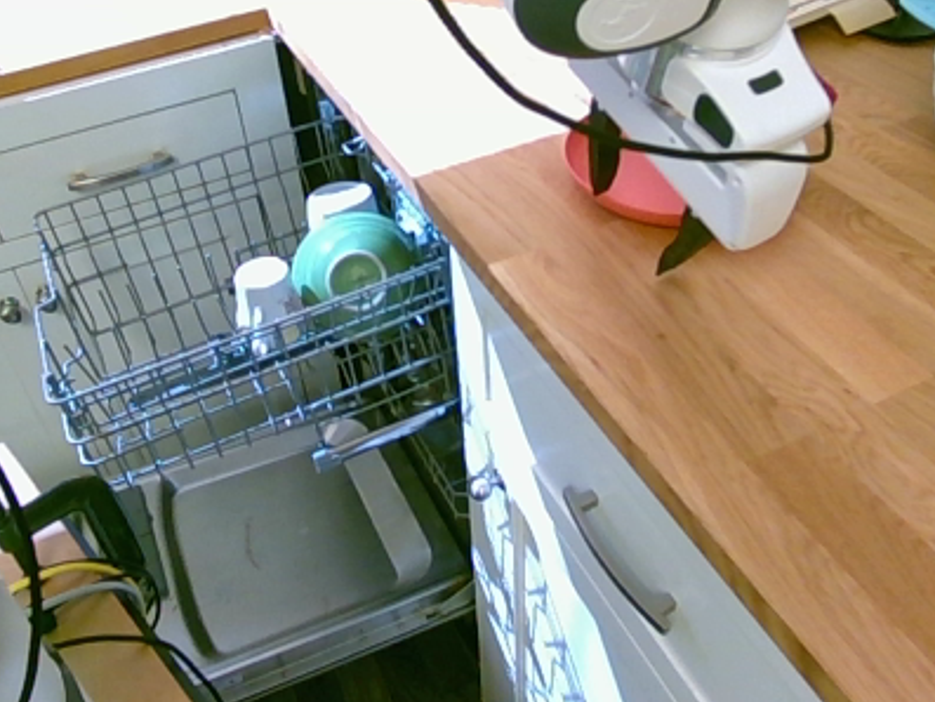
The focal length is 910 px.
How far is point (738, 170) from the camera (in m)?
0.520
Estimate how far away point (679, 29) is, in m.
0.454
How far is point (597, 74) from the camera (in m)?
0.633
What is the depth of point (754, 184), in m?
0.518
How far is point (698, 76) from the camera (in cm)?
50.6
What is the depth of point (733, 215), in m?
0.551
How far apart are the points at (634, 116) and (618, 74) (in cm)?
3.0
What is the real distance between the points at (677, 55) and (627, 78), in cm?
9.3
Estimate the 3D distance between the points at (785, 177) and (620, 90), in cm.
13.5
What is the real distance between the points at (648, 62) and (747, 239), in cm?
12.3
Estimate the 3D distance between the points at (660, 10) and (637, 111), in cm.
16.9
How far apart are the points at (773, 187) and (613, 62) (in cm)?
14.5
